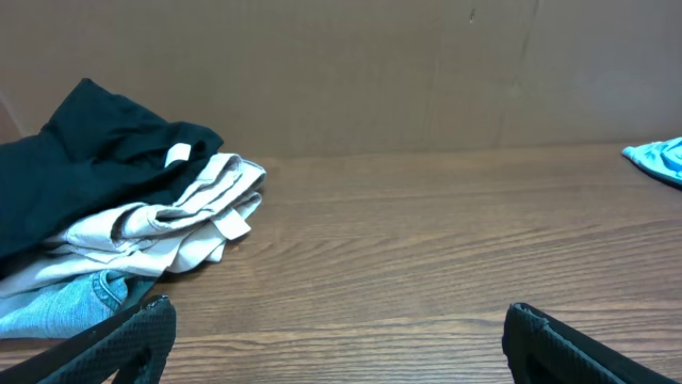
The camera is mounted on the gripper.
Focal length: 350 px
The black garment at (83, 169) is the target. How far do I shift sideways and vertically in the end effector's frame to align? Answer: 0.252 m left and 0.054 m down
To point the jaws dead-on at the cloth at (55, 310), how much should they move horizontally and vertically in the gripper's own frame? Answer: 0.225 m left and 0.130 m down
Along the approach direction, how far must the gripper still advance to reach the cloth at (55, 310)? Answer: roughly 0.130 m
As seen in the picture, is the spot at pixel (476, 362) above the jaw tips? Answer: no
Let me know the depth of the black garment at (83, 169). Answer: roughly 0.334 m
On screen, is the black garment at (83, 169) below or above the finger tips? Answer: above
